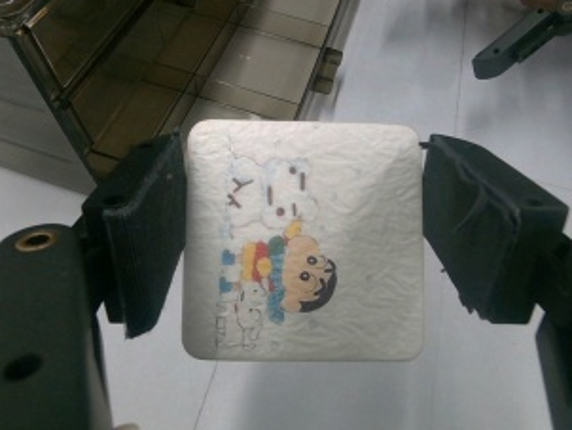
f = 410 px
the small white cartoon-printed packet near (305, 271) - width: 5.1 centimeters
